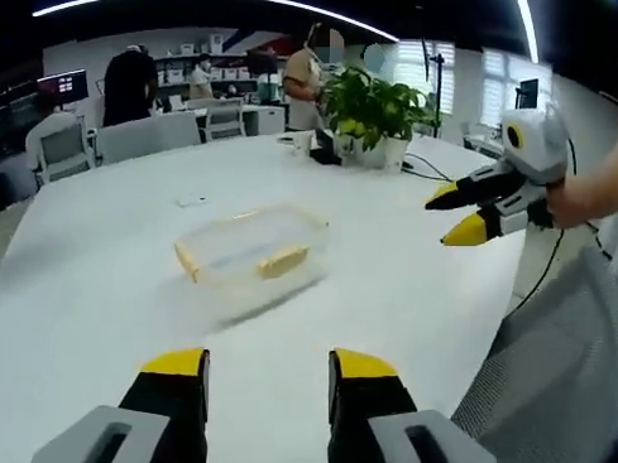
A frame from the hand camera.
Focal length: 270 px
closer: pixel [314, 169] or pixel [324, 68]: pixel [314, 169]
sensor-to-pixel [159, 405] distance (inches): 2
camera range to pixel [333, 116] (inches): 33
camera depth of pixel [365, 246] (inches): 17
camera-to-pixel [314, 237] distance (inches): 13
